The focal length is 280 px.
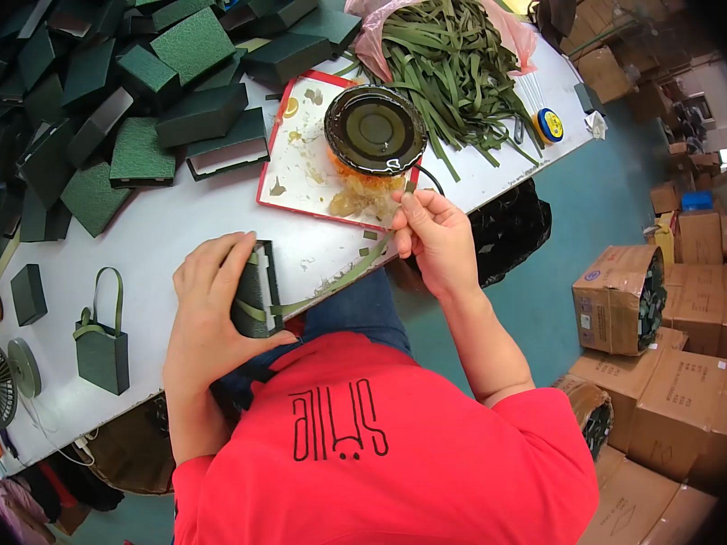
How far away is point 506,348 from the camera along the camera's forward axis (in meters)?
0.305

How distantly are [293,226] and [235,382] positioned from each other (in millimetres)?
320

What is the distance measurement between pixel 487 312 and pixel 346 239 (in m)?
0.195

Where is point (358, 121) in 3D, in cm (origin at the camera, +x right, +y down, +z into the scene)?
(-0.4, -17.0, 28.1)

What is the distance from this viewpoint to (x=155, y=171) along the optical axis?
25.6 cm

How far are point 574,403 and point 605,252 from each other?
105.5 cm

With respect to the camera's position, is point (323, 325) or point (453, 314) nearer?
point (453, 314)

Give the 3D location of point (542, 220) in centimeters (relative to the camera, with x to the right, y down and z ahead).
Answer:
(61.1, -17.6, 79.5)

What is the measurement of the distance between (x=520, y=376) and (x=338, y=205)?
1.071ft

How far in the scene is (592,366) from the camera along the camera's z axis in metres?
1.243

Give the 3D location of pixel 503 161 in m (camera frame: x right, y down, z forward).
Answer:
(0.243, -0.191, 0.412)

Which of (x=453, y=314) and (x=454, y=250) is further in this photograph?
(x=453, y=314)

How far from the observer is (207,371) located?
220 millimetres

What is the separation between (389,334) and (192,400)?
355 mm

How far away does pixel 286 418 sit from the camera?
232mm

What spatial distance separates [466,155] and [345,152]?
226 millimetres

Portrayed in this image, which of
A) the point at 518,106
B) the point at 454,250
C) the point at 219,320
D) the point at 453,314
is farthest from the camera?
the point at 518,106

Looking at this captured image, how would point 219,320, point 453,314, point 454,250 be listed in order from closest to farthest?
point 219,320
point 454,250
point 453,314

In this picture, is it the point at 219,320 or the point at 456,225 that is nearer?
the point at 219,320

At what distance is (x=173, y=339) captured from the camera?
0.721ft

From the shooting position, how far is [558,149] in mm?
447

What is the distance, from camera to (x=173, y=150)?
0.879 feet

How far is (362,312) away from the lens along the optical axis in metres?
0.503
